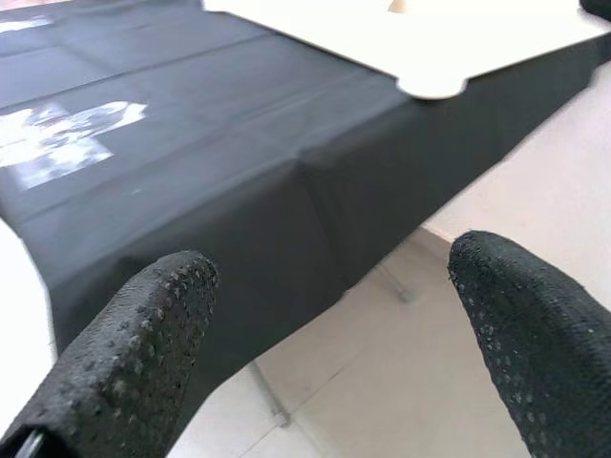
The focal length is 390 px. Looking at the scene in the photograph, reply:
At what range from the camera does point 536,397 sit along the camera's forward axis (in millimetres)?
69

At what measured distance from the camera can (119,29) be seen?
0.553 meters

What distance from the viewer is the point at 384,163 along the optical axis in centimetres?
28.7

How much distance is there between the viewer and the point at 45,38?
53.7 centimetres

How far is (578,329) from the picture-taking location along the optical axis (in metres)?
0.061

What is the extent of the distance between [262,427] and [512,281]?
83.5cm

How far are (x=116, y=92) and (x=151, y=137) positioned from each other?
11.6 cm

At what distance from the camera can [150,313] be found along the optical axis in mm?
67

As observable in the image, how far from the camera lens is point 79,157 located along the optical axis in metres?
0.278

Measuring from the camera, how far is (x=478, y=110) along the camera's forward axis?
0.338 metres

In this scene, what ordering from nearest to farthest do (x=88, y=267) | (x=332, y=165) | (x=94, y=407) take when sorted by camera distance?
(x=94, y=407) → (x=88, y=267) → (x=332, y=165)

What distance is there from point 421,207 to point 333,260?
3.84 inches

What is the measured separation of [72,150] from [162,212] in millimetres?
123

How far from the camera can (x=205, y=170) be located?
25.3 cm

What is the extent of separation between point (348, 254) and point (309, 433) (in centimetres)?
63.7

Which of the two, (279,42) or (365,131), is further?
(279,42)

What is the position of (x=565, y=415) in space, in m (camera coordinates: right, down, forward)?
(0.042, 0.031, 0.062)

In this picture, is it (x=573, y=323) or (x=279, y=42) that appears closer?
(x=573, y=323)

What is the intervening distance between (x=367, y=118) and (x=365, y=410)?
69.2 centimetres

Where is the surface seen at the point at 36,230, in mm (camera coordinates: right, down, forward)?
(-153, 2, 217)

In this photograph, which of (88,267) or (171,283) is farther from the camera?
(88,267)

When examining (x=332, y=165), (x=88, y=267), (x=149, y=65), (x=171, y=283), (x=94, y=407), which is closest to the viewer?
(x=94, y=407)

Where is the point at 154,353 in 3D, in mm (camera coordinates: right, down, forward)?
(-26, 22, 66)
